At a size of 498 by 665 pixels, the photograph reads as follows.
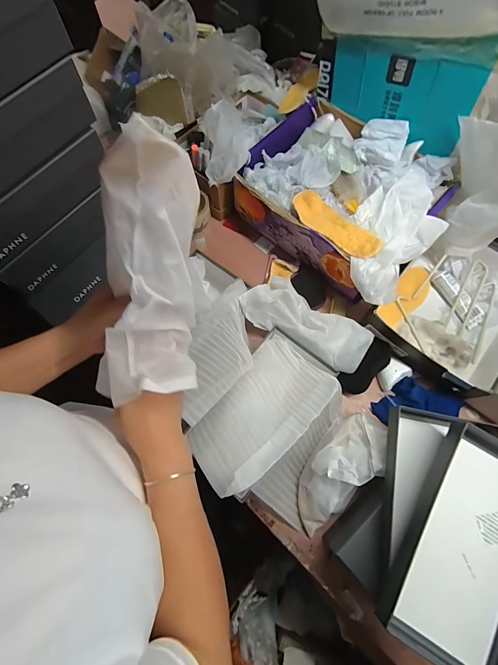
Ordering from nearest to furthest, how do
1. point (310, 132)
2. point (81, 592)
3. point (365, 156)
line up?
point (81, 592) → point (365, 156) → point (310, 132)

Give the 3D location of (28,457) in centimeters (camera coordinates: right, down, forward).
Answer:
(-17.6, 10.0, 23.2)

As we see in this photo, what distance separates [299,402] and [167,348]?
0.311 m

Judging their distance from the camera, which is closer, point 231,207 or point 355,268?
point 355,268

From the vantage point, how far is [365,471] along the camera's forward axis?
0.521 metres

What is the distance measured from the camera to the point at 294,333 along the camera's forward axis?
62.1 cm

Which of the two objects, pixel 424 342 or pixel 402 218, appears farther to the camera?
pixel 424 342

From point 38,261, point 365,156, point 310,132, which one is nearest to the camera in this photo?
point 38,261

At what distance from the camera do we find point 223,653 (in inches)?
10.75

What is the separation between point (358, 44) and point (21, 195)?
704 millimetres

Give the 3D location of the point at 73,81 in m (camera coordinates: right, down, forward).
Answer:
(-0.269, -0.381, 0.454)

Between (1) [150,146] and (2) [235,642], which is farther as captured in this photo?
(2) [235,642]

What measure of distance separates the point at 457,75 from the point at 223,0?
754 mm

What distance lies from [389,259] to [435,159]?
28.6 cm

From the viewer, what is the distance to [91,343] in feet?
1.212

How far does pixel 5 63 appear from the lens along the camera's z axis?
14.81 inches

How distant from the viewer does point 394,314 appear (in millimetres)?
715

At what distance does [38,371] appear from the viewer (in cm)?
36.7

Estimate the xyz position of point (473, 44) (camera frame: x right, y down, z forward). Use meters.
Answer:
(0.368, -0.474, 0.523)

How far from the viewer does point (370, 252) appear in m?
0.605

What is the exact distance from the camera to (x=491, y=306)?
719 mm

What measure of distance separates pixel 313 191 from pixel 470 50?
31.5cm

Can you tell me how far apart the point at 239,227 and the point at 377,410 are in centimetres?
55.4
